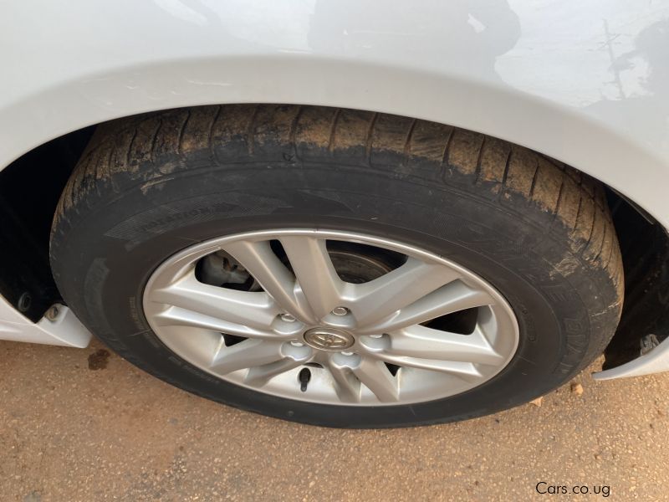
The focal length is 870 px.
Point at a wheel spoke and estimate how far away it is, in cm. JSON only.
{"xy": [432, 307], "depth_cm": 100.1}
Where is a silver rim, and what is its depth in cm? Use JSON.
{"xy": [329, 317], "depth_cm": 105.0}
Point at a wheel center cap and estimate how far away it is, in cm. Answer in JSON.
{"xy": [329, 339], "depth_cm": 109.0}
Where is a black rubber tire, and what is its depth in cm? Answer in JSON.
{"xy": [344, 192], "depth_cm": 85.7}
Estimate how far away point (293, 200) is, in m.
0.87
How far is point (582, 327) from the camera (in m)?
0.97
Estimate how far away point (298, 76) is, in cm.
76.2
